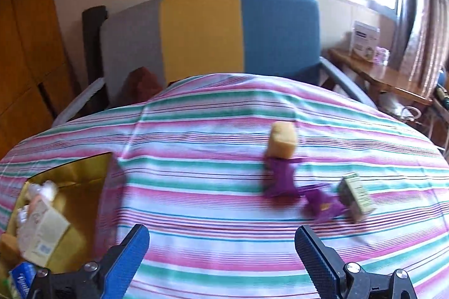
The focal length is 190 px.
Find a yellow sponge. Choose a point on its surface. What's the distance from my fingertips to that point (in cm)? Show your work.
Where the fingertips would meet: pixel (223, 224), depth ≈ 12.9 cm
Yellow sponge: pixel (282, 139), depth ≈ 26.2 cm
Ahead = object depth - fingertip depth = 26.2 - 12.9 = 13.3 cm
Right of the fingertips ≈ 8.4 cm
Down from the fingertips ≈ -8.1 cm
Straight-line distance = √(ahead² + right² + down²) = √(13.3² + 8.4² + (-8.1)²) = 17.7 cm
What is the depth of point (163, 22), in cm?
68.1
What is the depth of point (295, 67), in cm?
76.7
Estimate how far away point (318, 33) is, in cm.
65.5
